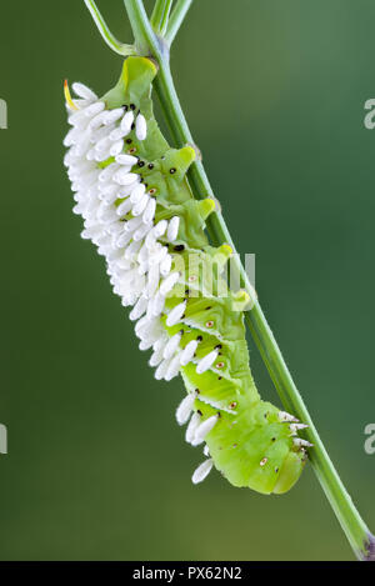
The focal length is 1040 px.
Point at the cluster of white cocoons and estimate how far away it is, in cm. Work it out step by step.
Position in the image: (131, 240)
Edges: (79, 86), (206, 472)
Apparent span = √((206 − 79)² + (472 − 86)²) = 406 px
True span ≈ 5.7 cm
Distance = focal length × true span / apparent span = 1040 × 5.7 / 406 = 14.6 cm
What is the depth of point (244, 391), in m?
0.152
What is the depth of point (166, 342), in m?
0.150
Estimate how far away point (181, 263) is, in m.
0.148
